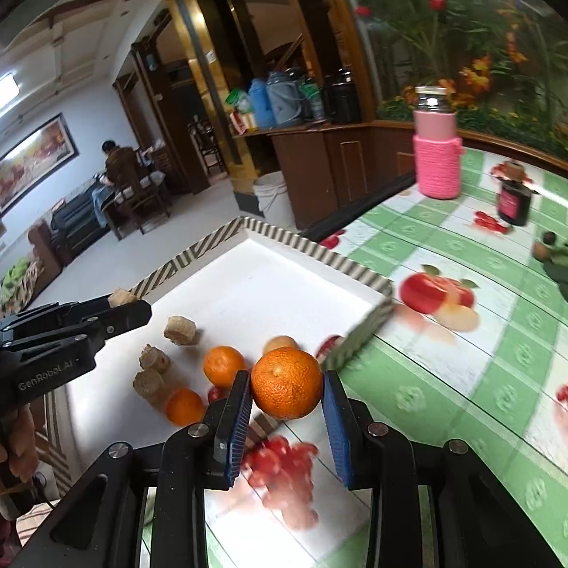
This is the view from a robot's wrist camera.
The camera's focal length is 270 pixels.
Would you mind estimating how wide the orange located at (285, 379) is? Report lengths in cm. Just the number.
3.0
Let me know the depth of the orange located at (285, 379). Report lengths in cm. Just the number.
10.6
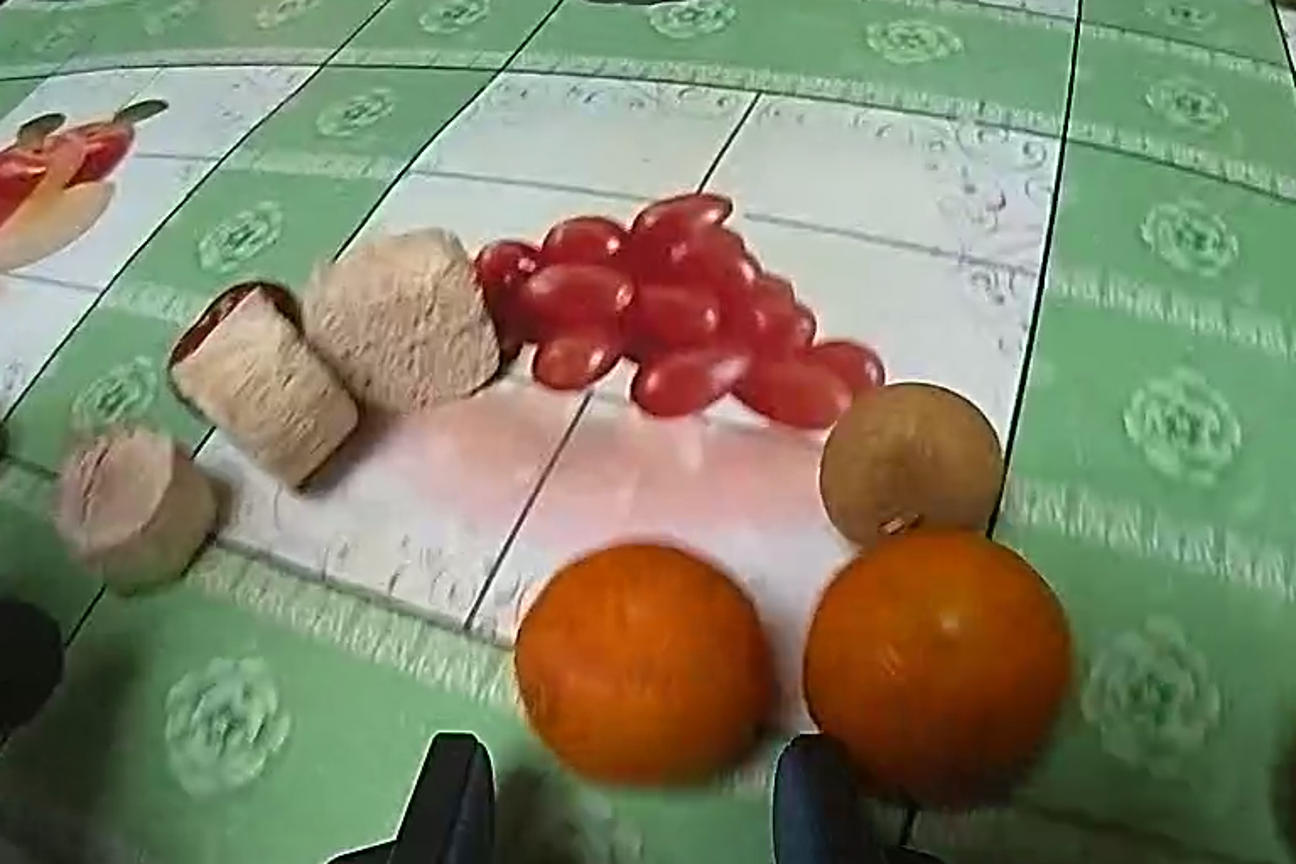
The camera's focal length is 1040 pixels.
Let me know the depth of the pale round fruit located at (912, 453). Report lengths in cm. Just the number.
13.1
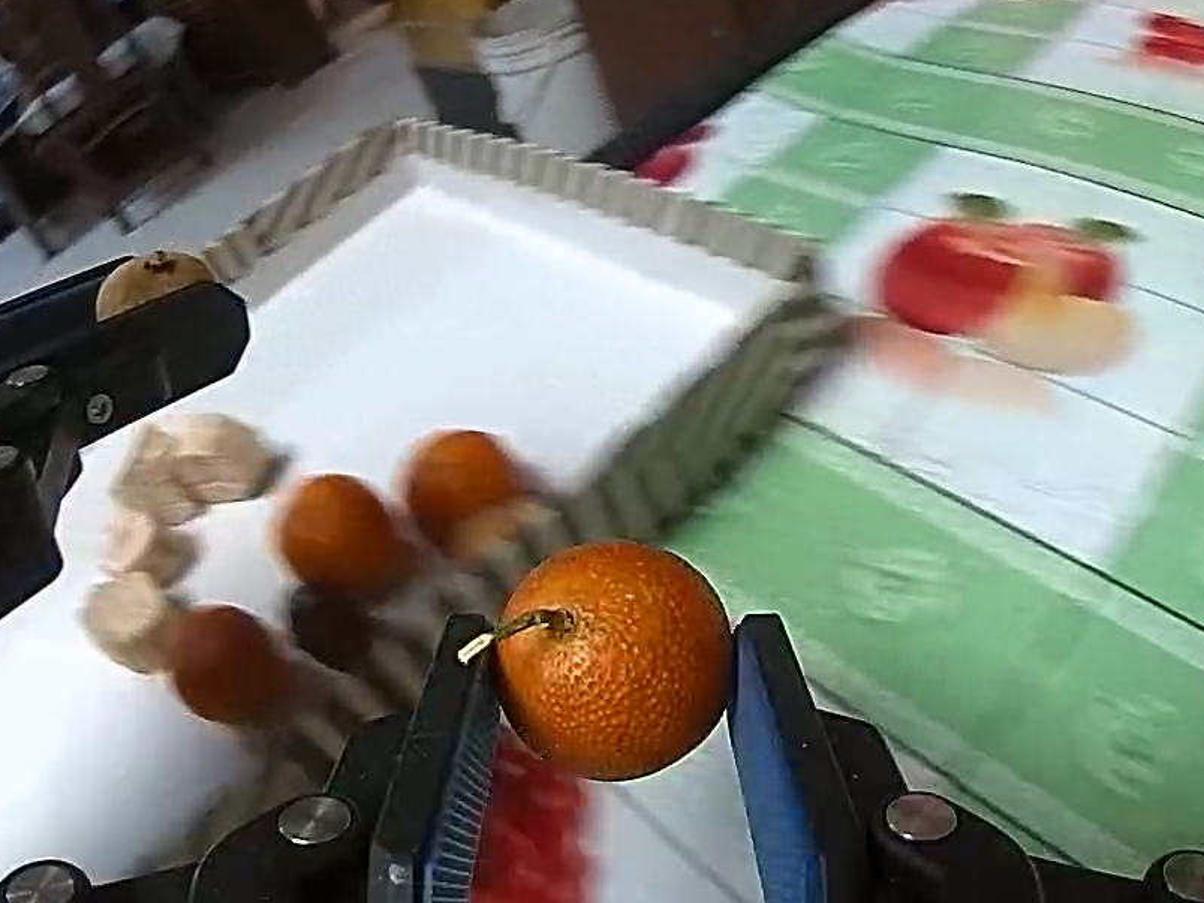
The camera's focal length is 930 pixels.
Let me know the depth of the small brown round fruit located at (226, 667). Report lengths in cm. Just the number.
21.4
